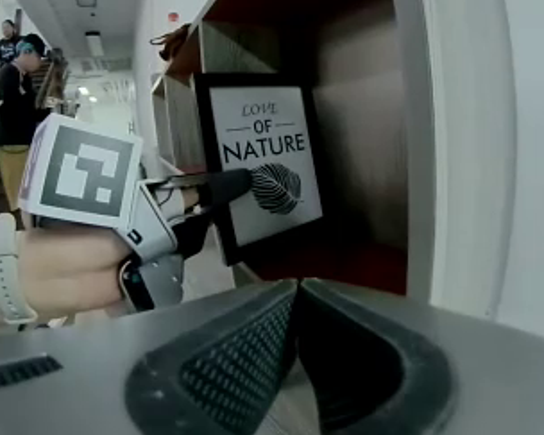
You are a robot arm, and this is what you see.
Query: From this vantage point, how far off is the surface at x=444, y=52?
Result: 7.3 centimeters.
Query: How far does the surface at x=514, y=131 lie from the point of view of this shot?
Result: 13.9 centimeters.
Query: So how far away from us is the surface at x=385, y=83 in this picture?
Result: 22.3 centimeters.
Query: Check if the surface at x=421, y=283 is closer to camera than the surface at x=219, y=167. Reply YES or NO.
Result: YES.
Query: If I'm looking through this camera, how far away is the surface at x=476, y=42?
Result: 8.8 centimeters.
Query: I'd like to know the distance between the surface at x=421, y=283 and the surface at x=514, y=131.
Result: 14.2 centimeters.
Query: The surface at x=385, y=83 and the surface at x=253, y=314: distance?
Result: 23.6 centimeters.
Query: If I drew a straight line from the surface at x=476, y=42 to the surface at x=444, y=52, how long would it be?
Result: 4.2 centimeters.
